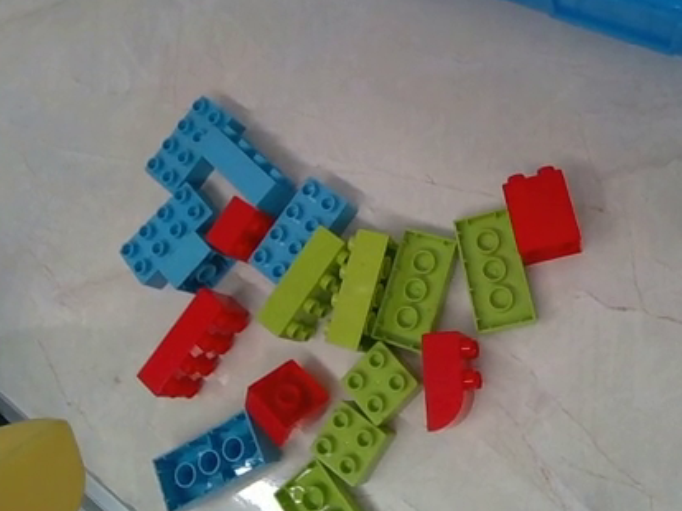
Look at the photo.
To centre the lime green brick seen at (x=501, y=294) by trimming the frame, which side should I trim, left or right? Answer: Left.
On the horizontal interval spanning the centers of the lime green brick seen at (x=501, y=294) and the blue brick seen at (x=208, y=465), which end, right or left, is the blue brick seen at (x=208, y=465) at? Answer: Left.
When packing items in order from the camera's right side to its left side, would the gripper be packed after the blue brick seen at (x=208, y=465)? Answer: No.
